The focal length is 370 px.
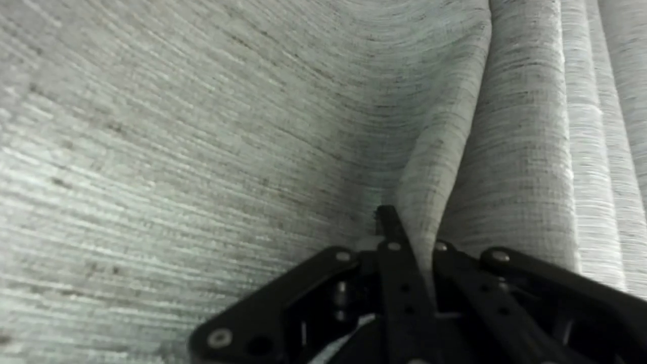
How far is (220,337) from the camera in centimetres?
8.6

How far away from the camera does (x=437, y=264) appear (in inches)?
4.63

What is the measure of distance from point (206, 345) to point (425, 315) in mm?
51

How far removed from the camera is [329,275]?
0.362 ft

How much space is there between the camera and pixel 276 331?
0.090 m

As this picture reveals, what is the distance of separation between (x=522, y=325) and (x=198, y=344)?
0.237 feet

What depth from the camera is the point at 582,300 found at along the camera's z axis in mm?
99

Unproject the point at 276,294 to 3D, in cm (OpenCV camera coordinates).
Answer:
(-1.3, 3.0, 10.1)

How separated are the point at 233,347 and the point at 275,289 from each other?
22 millimetres

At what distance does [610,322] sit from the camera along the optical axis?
9.4 centimetres

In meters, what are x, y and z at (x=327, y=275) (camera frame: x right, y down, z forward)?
(0.001, 0.027, 0.110)

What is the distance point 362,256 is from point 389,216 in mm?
31

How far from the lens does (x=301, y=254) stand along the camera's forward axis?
175mm

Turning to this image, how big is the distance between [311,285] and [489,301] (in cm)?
4.6

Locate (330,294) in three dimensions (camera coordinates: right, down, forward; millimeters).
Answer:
(1, 35, 115)

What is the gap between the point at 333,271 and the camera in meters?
0.112

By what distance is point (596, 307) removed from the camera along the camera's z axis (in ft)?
0.318

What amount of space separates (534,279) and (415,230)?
0.042 m
